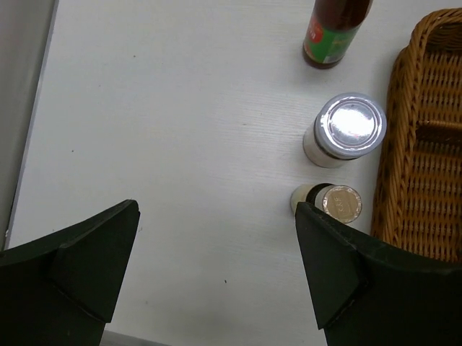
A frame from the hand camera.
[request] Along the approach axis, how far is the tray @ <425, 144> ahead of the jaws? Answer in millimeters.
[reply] About 159 mm.
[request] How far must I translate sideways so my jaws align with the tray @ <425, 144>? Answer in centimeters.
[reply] 24.1 cm right.
